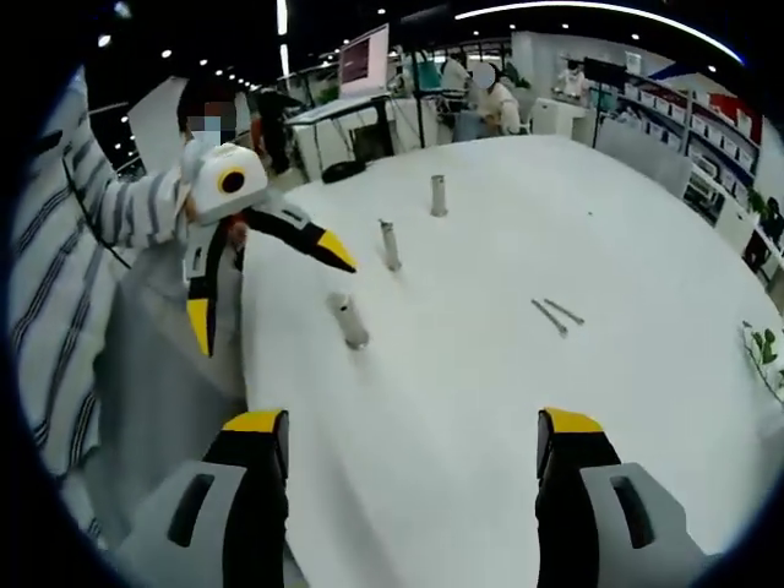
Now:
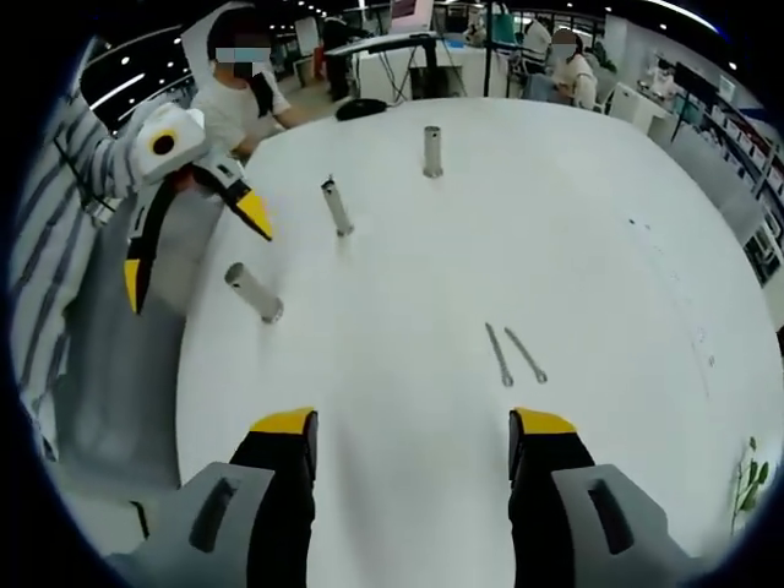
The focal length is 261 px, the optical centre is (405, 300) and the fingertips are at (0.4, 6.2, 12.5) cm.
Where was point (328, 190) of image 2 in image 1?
[388, 229]
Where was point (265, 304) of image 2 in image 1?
[355, 329]
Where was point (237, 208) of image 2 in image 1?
[314, 248]
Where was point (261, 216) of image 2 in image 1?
[343, 252]
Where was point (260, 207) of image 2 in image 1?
[339, 245]
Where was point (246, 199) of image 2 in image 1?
[324, 238]
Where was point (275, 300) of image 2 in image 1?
[361, 326]
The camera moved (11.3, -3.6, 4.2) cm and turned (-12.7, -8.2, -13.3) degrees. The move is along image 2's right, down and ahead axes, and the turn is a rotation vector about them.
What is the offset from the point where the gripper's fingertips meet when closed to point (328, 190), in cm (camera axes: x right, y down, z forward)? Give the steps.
In image 1: (388, 229)
Lens distortion: small
Corrected for the turn = (388, 229) rotated by (12.7, 8.2, 13.3) degrees = (451, 164)
Shift in x = 451 - 328 = 123 px
Pixels from centre = 451 - 405 = 46 px
Depth = (focal length * move right - pixels from centre * move ahead) / shift = (261 * 11.3 - 46 * 4.2) / 123 = (2949.3 - 193.2) / 123 = 2756.1 / 123 = 22.4 cm
Right of the camera ≈ -7.2 cm
Down from the camera ≈ -10.4 cm
Offset = (right, down, depth) - fingertips = (-7.2, -10.4, 22.4) - (0.4, 6.2, 12.5) = (-7.6, -16.6, 9.9) cm
Would closing now pinch that exact spot? no
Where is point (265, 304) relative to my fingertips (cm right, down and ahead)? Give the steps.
In image 1: (355, 329)
Lens distortion: too large to triangulate
Estimated depth ≈ 20.5 cm
Right of the camera ≈ -12.3 cm
Down from the camera ≈ 0.4 cm
Offset = (right, down, depth) - fingertips = (-12.3, 0.4, 20.5) - (0.4, 6.2, 12.5) = (-12.7, -5.8, 8.0) cm
Would closing now pinch that exact spot? no
